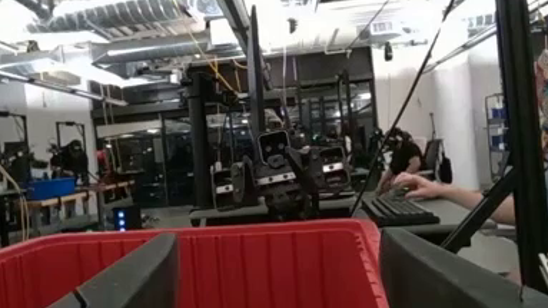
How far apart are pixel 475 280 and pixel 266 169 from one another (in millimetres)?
596

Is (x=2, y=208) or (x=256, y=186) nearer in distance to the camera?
(x=256, y=186)

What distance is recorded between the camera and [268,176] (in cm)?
67.0

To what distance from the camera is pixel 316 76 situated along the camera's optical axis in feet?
20.387

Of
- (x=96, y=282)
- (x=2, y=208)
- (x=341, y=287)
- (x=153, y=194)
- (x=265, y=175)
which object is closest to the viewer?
(x=96, y=282)

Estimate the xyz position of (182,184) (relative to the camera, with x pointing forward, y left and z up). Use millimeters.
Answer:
(6379, 1289, -422)

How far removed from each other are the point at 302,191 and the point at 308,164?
0.039 meters

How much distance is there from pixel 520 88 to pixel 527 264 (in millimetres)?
272

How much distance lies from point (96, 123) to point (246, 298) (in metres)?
6.382

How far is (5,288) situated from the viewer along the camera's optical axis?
509 mm

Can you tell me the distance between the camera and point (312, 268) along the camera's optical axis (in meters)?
0.571

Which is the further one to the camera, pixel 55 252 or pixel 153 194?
pixel 153 194

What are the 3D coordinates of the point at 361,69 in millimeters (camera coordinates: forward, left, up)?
(6245, -1128, 1107)

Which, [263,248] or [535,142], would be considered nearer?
[263,248]

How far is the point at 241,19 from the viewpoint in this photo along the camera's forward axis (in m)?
3.780

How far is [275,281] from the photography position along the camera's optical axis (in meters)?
0.576

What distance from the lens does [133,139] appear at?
642.1 centimetres

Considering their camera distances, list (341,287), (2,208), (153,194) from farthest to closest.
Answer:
(153,194) > (2,208) > (341,287)

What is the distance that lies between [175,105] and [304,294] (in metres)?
6.126

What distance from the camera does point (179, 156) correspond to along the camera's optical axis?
640.8cm

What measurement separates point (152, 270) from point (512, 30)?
0.800 m

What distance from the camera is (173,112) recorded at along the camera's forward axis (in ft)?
21.139

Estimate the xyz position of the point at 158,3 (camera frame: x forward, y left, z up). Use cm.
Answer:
(495.7, 126.5, 162.8)
